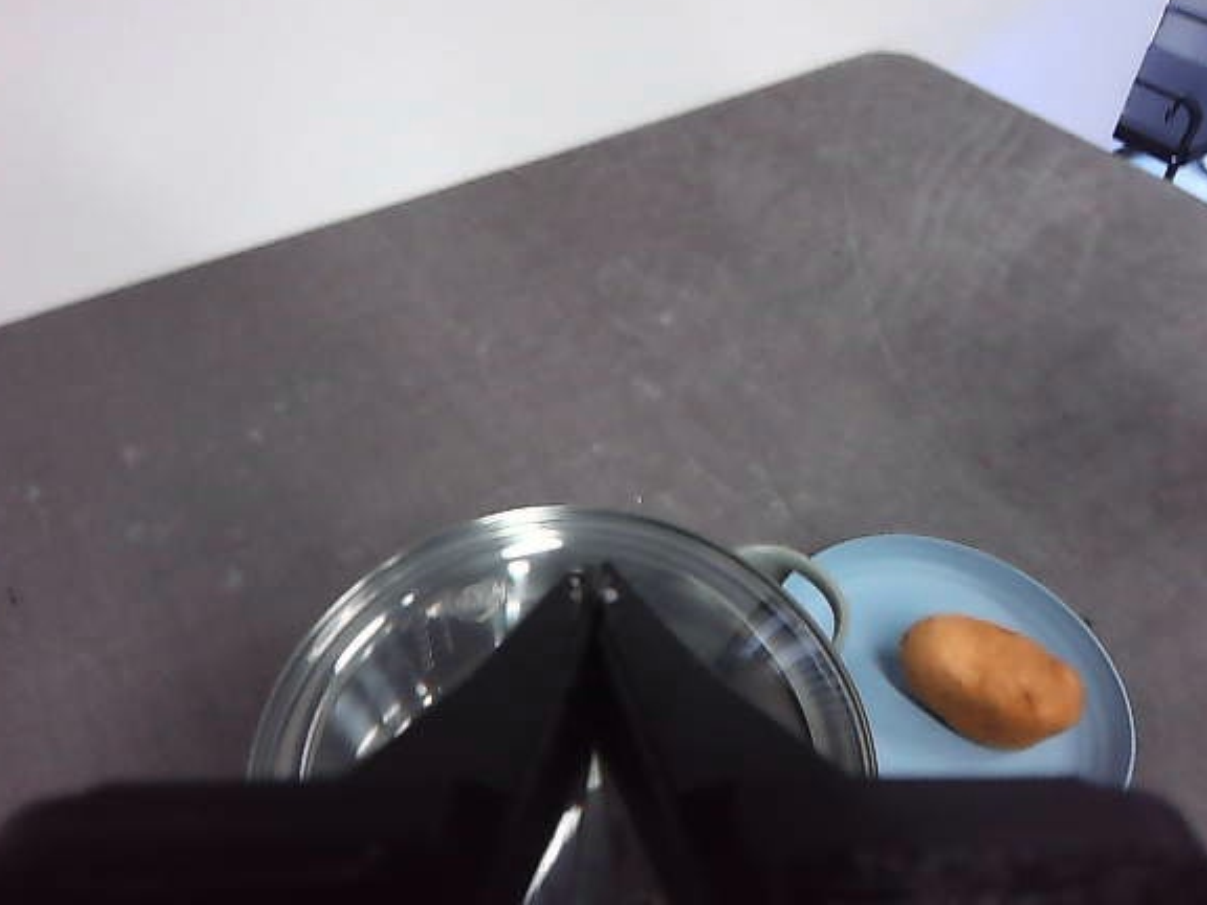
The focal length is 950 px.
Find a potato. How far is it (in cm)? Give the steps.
Pixel: (992, 681)
Edge pixels: (965, 738), (1011, 628)
Size in pixels = sqrt((1011 - 965)**2 + (738 - 628)**2) = 119 px
True size ~ 6.4 cm
Depth = focal length * true size / size in pixels = 950 * 6.4 / 119 = 51.1 cm
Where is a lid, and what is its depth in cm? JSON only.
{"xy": [430, 623], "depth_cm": 45.0}
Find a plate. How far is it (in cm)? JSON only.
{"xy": [889, 591], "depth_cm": 59.4}
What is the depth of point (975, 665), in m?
0.500
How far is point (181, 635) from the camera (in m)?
0.567
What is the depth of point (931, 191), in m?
0.930
